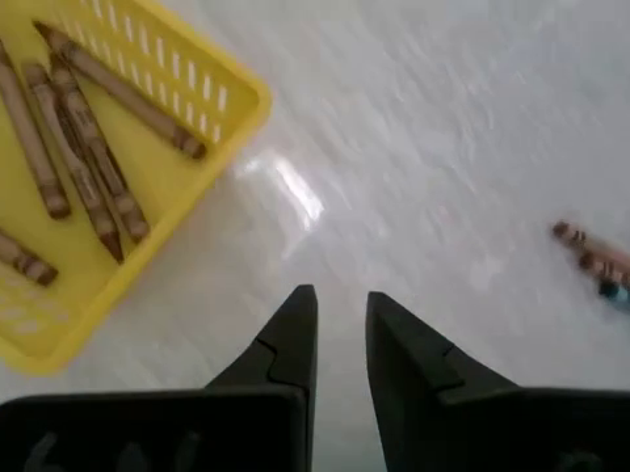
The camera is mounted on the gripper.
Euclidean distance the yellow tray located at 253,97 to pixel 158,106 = 6.1 centimetres
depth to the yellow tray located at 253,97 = 14.4 centimetres
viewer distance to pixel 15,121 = 16.4 centimetres
